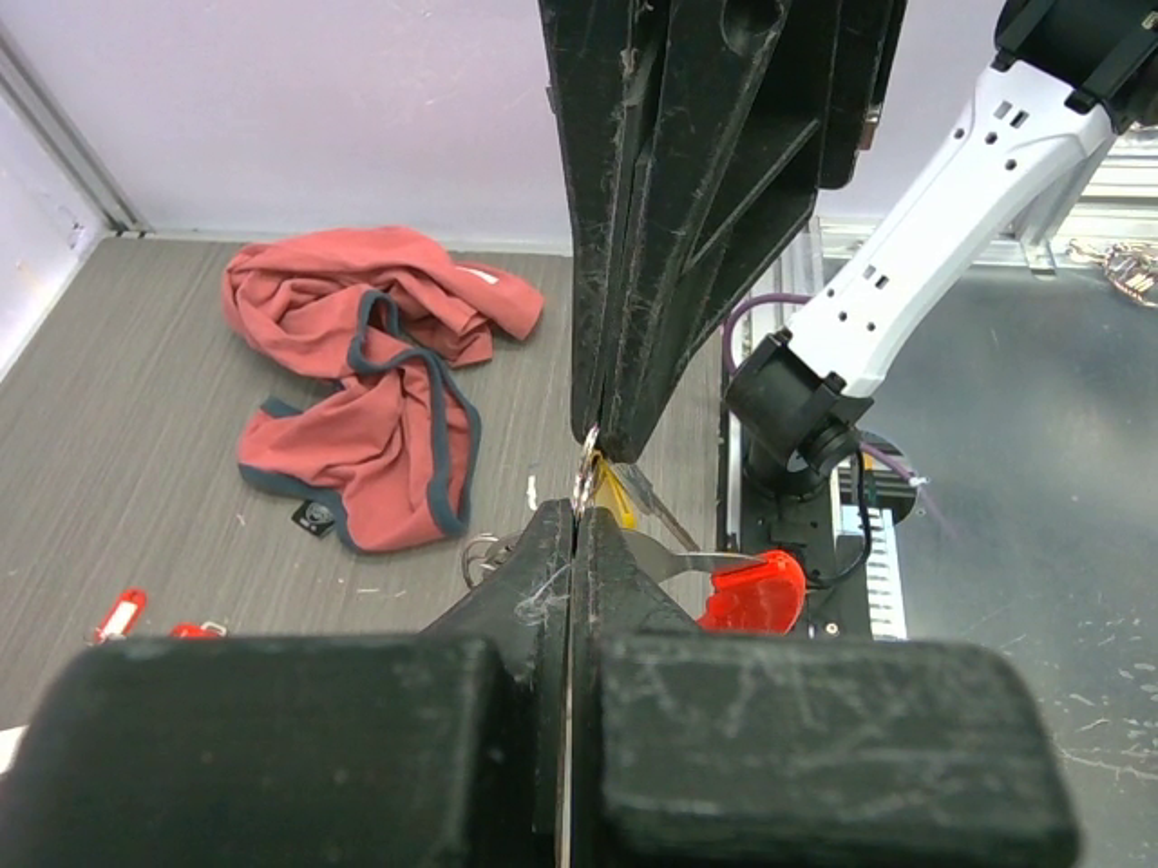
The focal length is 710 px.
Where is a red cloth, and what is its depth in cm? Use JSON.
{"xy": [384, 451], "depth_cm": 59.1}
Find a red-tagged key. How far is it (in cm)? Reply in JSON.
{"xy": [127, 610], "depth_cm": 55.0}
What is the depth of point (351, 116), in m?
0.694
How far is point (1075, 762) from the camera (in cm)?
45.1
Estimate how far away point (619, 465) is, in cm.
15.8
